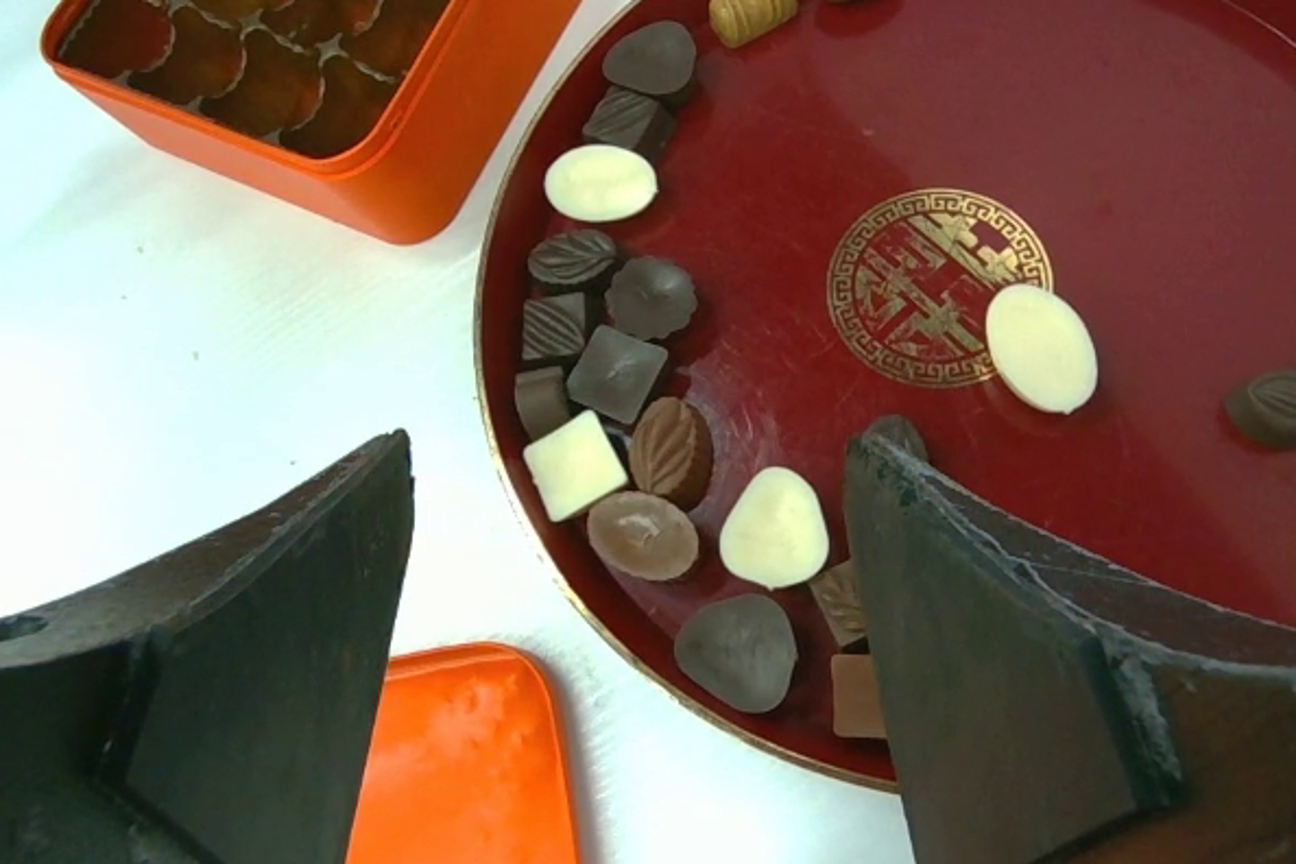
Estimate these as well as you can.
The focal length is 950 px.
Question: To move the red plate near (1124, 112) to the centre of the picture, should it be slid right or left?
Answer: Left.

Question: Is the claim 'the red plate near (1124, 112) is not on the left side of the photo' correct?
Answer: Yes.

